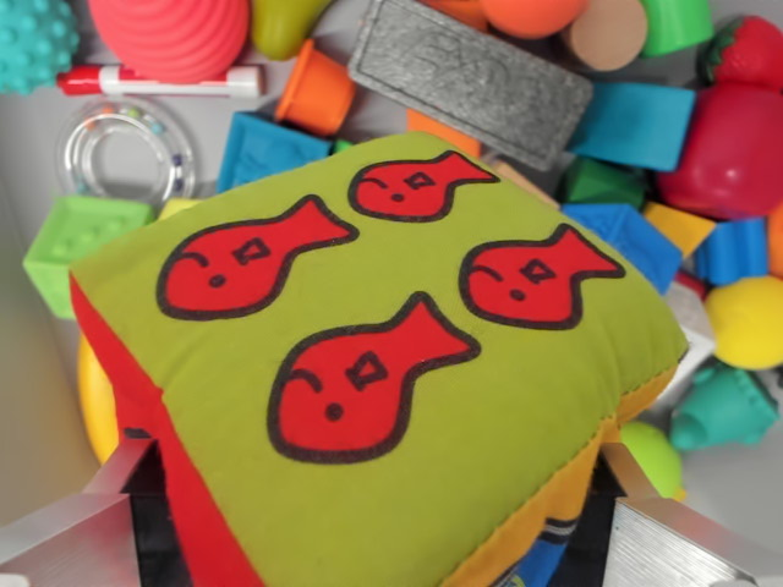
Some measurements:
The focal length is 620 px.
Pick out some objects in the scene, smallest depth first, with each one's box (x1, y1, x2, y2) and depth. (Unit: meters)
gray felt eraser: [349, 0, 592, 171]; 0.334 m
red toy apple: [658, 83, 783, 219]; 0.342 m
teal spiky ball: [0, 0, 78, 94]; 0.343 m
blue toy block: [562, 204, 683, 295]; 0.347 m
blue toy block: [217, 113, 330, 193]; 0.353 m
blue toy block: [569, 83, 696, 171]; 0.353 m
orange plastic cup: [274, 39, 356, 137]; 0.353 m
toy strawberry: [701, 16, 783, 90]; 0.354 m
orange plastic cup: [407, 109, 481, 158]; 0.365 m
green toy block: [559, 158, 647, 209]; 0.369 m
green toy block: [23, 196, 154, 319]; 0.372 m
red marker: [58, 65, 263, 98]; 0.377 m
blue toy block: [695, 218, 770, 286]; 0.386 m
yellow toy lemon: [706, 276, 783, 369]; 0.387 m
yellow toy lemon: [77, 335, 119, 463]; 0.417 m

